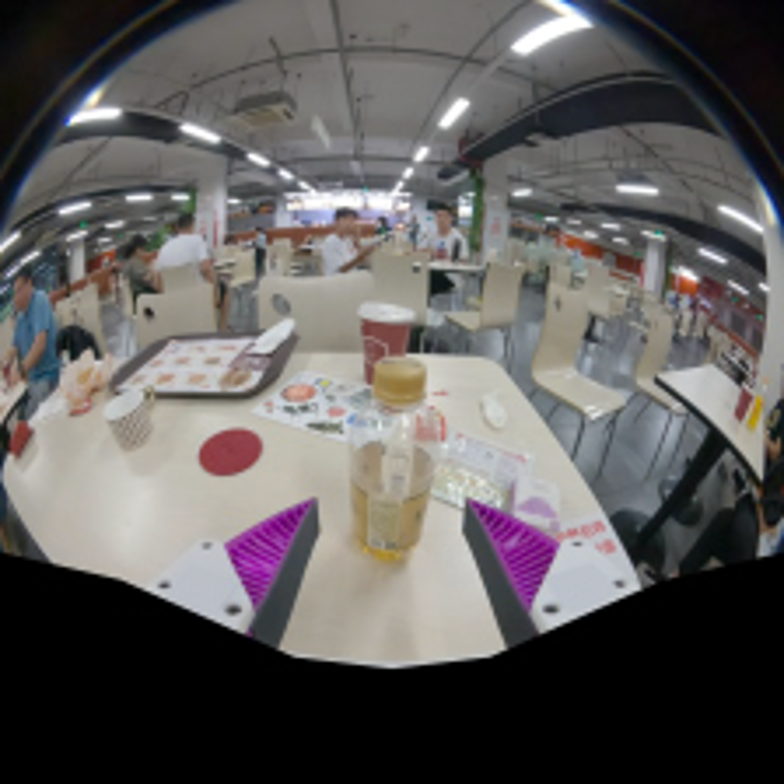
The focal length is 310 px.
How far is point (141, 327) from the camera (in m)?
0.763
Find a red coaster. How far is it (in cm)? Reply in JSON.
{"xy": [229, 453], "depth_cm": 34.5}
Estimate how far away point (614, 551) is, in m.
0.227
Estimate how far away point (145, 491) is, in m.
0.259
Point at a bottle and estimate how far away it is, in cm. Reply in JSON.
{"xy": [397, 442], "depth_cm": 16.7}
